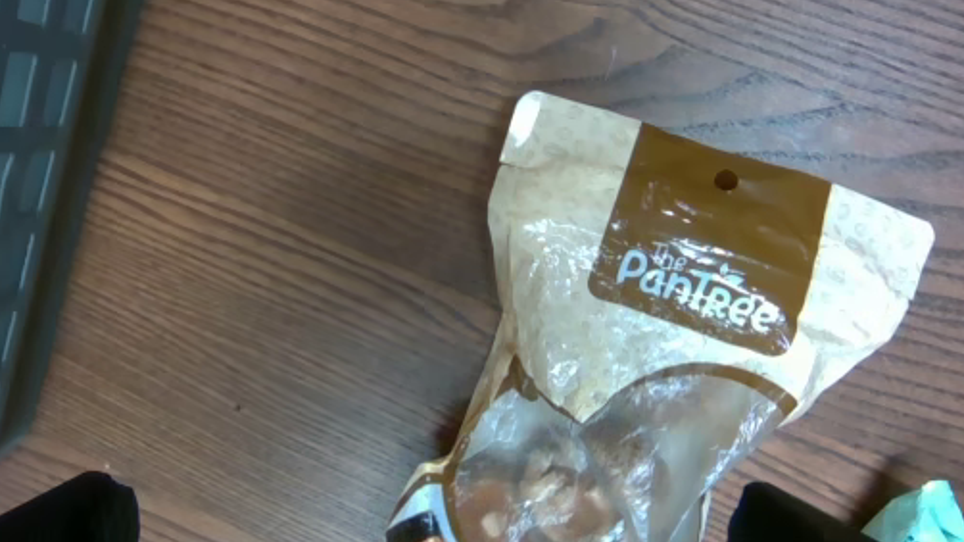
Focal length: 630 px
For the fingertips to be even with the brown Pantree snack pouch @ [707, 277], the arm must advance 0.12 meters.
In the left-right direction, the brown Pantree snack pouch @ [707, 277] is displaced from the claw by 0.10 meters to the right.
